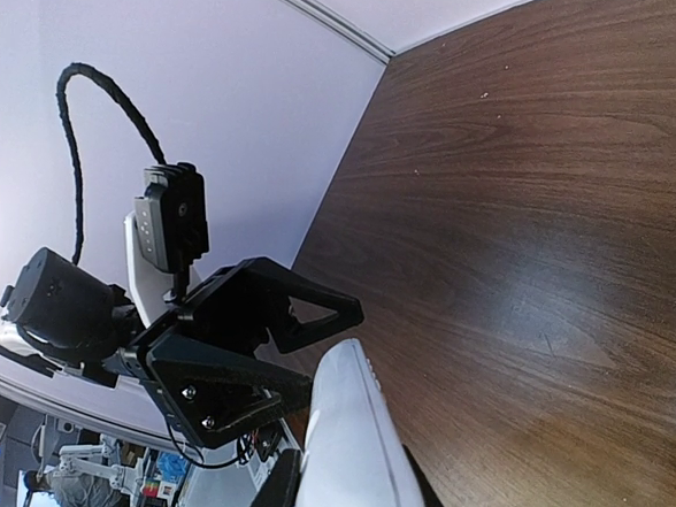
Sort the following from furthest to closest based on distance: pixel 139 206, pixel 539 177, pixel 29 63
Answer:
pixel 29 63 > pixel 539 177 > pixel 139 206

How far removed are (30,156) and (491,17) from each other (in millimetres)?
851

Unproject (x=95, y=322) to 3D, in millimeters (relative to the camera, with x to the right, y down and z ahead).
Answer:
(-158, 45, 219)

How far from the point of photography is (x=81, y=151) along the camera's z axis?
61.4 cm

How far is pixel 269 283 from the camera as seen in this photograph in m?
0.233

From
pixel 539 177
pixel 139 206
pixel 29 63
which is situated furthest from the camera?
pixel 29 63

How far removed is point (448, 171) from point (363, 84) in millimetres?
471

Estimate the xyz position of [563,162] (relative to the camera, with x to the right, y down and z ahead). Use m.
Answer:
(0.206, -0.083, 0.309)

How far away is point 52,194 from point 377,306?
25.06 inches

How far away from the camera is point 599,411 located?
0.676 feet

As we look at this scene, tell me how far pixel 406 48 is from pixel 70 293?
0.750 m

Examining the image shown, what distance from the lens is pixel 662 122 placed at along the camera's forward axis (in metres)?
0.226

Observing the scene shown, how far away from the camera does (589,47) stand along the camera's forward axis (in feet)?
1.035

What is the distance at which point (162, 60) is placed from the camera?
64.8cm

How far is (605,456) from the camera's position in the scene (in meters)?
0.187

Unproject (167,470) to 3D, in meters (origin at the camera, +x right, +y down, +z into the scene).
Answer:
(-0.448, 0.569, 0.848)

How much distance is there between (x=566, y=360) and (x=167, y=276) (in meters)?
0.275

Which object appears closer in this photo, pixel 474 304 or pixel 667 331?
pixel 667 331

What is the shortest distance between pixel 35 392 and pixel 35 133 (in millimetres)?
537

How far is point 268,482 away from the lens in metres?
0.074

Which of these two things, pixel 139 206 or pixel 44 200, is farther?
pixel 44 200

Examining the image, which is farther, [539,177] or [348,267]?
[348,267]

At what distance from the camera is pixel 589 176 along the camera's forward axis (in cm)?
28.1
